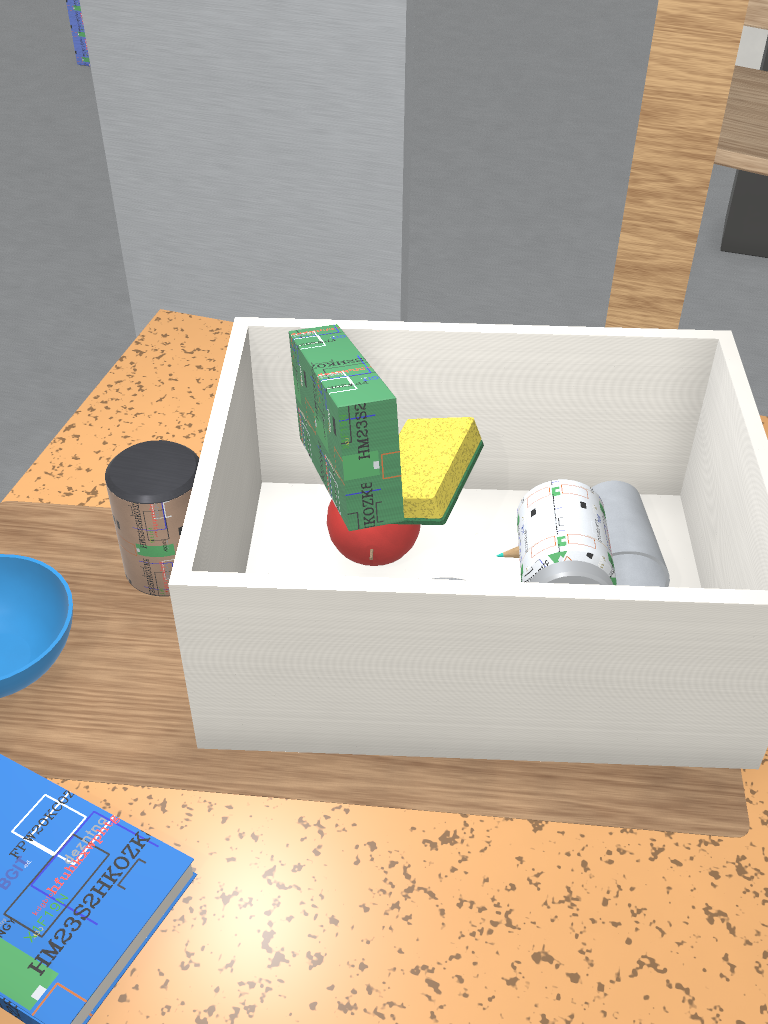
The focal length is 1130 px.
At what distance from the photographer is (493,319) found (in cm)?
247.7

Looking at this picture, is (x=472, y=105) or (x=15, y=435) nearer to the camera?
(x=15, y=435)

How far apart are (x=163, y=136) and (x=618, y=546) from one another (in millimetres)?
1418

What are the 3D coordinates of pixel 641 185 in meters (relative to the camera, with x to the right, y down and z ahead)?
(0.443, -0.561, 1.938)

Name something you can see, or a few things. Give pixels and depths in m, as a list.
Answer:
- can (150, 508): 0.848 m
- box (348, 426): 0.755 m

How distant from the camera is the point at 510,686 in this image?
2.454 feet

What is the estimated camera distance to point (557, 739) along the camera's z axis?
785 millimetres

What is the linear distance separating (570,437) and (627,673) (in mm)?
290

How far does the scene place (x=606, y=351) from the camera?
909mm

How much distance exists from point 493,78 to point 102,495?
2851mm

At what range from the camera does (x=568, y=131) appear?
3.191 meters

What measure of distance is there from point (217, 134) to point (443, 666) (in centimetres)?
145.2

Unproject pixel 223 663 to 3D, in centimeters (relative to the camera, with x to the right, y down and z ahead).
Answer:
(-10.6, 10.0, 74.4)

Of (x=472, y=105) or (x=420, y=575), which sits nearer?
(x=420, y=575)

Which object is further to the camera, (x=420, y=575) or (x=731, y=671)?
(x=420, y=575)

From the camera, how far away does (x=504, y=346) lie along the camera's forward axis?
90.9 cm

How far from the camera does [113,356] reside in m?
2.365

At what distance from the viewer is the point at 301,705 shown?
0.771 meters
